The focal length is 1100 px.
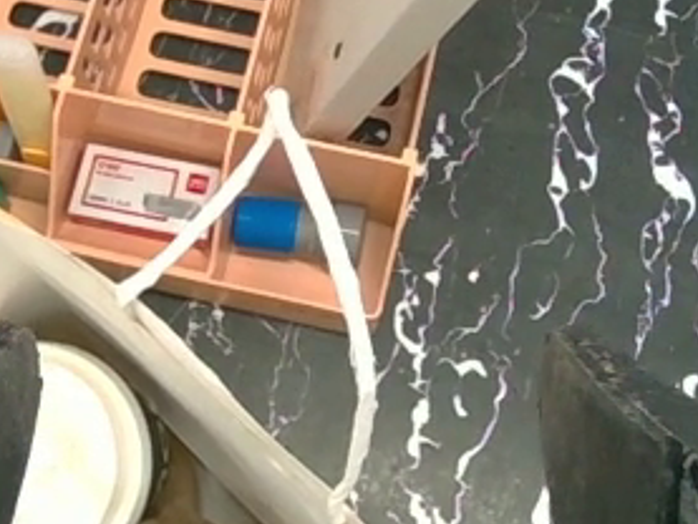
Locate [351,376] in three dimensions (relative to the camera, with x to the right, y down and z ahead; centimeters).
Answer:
(0.1, 5.7, 55.2)

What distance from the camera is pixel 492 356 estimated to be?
559 millimetres

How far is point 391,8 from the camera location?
15.89 inches

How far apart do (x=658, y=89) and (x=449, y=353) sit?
192 mm

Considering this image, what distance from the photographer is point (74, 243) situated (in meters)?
0.525

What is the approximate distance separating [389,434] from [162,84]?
8.77 inches

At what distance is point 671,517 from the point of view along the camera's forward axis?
3.75 inches

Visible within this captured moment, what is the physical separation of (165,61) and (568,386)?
490mm

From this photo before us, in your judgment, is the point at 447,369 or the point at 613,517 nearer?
the point at 613,517

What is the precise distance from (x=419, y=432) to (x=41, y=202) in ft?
0.729

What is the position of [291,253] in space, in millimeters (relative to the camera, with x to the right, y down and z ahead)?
(-30, -5, 561)

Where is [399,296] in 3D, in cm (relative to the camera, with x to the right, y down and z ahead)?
(2.6, 1.7, 56.4)

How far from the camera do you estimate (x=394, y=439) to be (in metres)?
0.545

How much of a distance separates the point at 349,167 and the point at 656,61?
0.695 ft

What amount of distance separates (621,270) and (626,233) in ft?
0.070

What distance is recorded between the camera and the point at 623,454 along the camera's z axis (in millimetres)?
109

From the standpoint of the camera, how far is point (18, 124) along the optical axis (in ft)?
1.636

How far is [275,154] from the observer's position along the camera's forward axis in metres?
0.506

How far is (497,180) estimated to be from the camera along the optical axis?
1.919 ft
